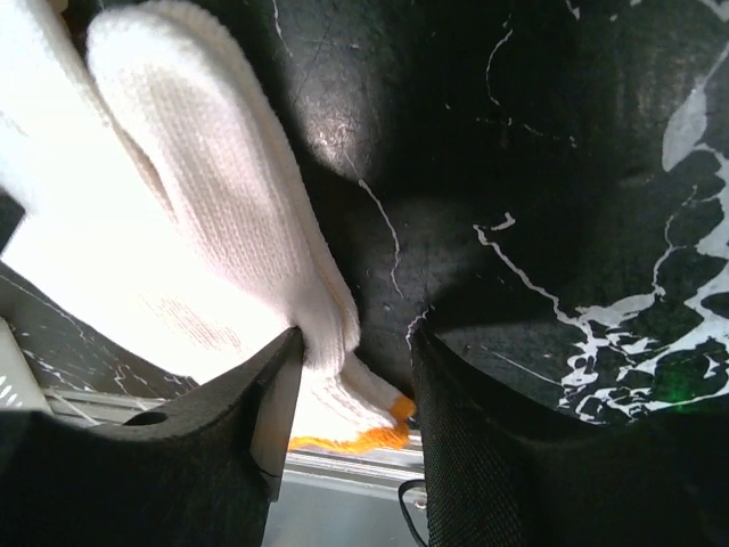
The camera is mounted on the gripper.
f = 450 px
Could you estimate how far the surface at <442, 157> is from the camera?
It's about 4.0 inches away.
For this image, determine the depth of the surface at <228, 318>.
I'd estimate 5.8 inches.
How far from the surface at <228, 318> is the surface at <376, 491>?
About 7.7 inches.
Tell me the distance from the viewpoint to the surface at <489, 361>.
Looks like 6.1 inches.
